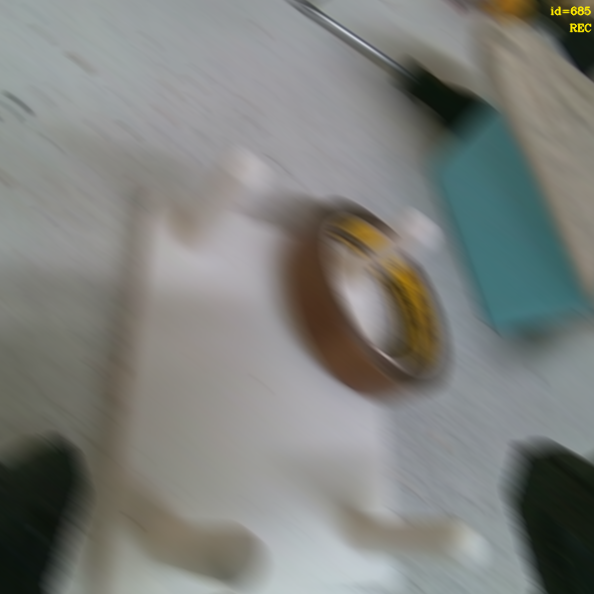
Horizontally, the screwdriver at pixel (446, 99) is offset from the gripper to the right.
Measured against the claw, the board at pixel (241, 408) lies left.
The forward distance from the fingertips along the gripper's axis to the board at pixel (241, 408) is 0.085 meters.
